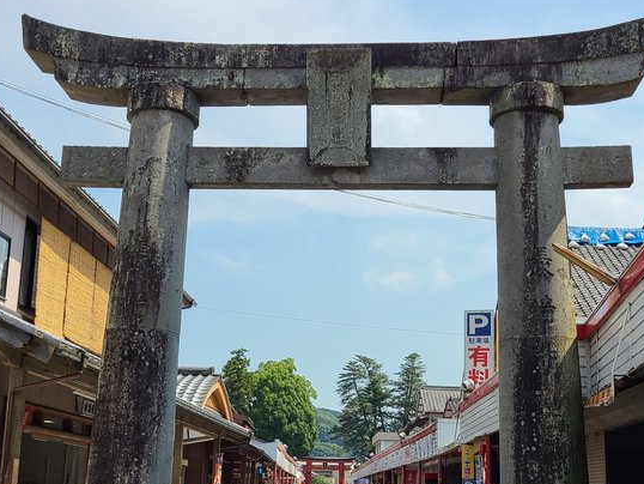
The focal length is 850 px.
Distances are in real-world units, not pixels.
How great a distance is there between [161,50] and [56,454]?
12987mm

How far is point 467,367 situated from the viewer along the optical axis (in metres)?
23.9

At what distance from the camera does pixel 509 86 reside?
10.8 metres

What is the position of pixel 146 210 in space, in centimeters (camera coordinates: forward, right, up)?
(1057, -216, 39)

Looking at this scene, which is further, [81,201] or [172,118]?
[81,201]

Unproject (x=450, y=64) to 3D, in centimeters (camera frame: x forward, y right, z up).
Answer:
(1110, 166, 229)

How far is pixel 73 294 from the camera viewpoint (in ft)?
62.1

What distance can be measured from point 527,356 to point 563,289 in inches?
36.3

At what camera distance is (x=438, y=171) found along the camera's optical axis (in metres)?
10.8

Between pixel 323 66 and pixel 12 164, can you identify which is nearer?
pixel 323 66

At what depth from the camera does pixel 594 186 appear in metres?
10.7

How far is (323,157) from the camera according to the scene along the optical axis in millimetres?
10857

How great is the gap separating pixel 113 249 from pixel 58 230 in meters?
4.00

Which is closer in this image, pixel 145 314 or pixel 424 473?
pixel 145 314

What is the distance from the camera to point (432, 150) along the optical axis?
10.9 meters

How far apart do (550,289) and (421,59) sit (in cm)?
346

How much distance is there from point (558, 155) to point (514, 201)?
0.85 m

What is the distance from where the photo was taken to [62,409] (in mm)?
17596

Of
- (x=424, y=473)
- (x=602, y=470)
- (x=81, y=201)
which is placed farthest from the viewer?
(x=424, y=473)

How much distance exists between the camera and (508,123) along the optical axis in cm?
1076

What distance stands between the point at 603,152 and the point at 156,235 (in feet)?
18.6

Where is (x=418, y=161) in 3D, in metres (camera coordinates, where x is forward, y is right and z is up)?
(10.90, 1.23, 1.03)

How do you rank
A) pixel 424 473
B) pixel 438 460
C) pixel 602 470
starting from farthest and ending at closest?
pixel 424 473
pixel 438 460
pixel 602 470
